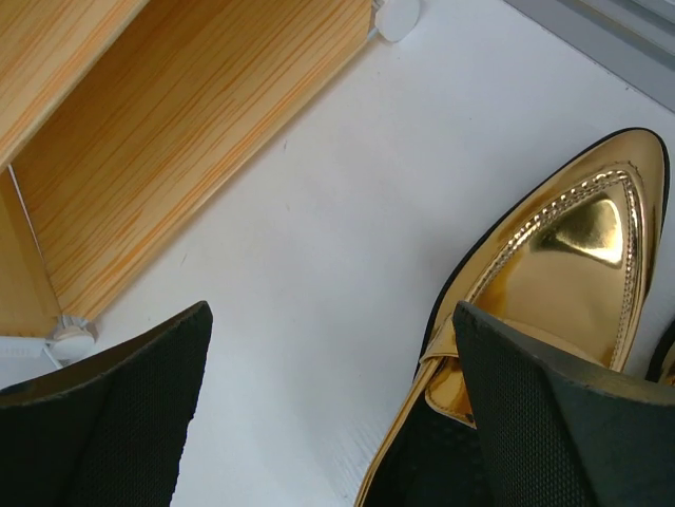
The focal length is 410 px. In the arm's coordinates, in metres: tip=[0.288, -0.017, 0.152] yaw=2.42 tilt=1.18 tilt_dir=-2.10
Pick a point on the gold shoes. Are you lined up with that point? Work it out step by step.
Gold shoes: pixel (570, 255)
Going straight down, the gripper lands at: (420, 337)
Offset right in the picture ≈ 0.089 m
Offset up in the picture ≈ 0.035 m
Picture right, in the arm's axes = (cos(yaw), sin(yaw)) = (cos(2.42), sin(2.42)) = (-0.751, 0.661)
Picture up, in the arm's axes = (-sin(yaw), cos(yaw)) = (-0.661, -0.751)
Move = offset right * picture right + offset up * picture up = 0.089 * (-0.751, 0.661) + 0.035 * (-0.661, -0.751) = (-0.090, 0.033) m
Goal = tip + move = (0.288, -0.017) + (-0.090, 0.033) = (0.198, 0.016) m
Length of the move = sqrt((-0.090)^2 + 0.033^2) = 0.096 m
Lined up (within 0.02 m)? 0.096 >= 0.02, so no
